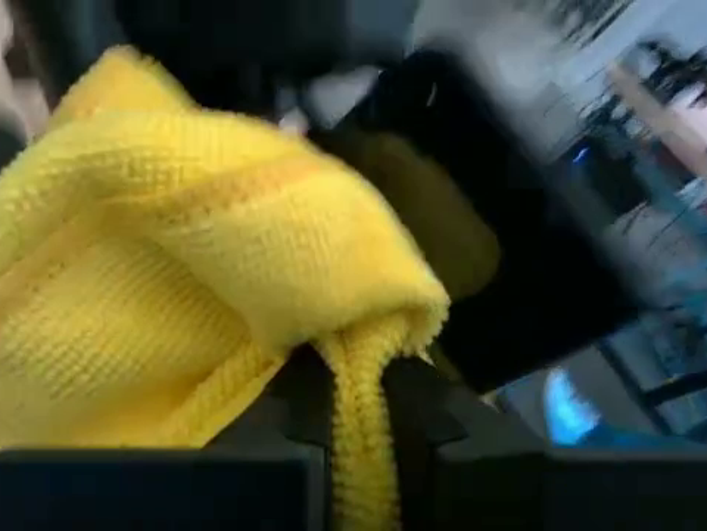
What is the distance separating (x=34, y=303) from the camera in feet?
0.271

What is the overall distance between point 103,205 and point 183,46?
6.9 centimetres

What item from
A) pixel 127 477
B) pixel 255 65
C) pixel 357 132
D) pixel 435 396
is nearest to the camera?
pixel 127 477

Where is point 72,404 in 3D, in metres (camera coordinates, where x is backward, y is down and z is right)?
(-0.085, 0.026, -0.052)

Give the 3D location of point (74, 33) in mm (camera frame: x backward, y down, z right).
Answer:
(-121, -62, -74)

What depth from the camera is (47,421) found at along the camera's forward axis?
0.086 metres

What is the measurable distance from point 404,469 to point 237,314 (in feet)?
0.131

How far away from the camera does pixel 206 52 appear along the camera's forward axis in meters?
0.130

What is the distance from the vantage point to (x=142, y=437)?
0.288 ft

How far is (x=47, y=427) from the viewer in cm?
8.6

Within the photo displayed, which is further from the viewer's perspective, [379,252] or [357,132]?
[357,132]

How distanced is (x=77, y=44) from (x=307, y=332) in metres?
0.104

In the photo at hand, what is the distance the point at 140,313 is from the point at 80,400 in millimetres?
20

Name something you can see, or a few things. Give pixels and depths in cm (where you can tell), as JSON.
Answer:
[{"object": "phone", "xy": [529, 221]}, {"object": "cloth", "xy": [176, 280], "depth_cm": 8.7}]

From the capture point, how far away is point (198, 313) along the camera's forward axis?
8.8 cm

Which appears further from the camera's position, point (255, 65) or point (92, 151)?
point (255, 65)

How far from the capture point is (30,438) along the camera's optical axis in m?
0.087

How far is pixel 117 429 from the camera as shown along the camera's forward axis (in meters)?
0.088
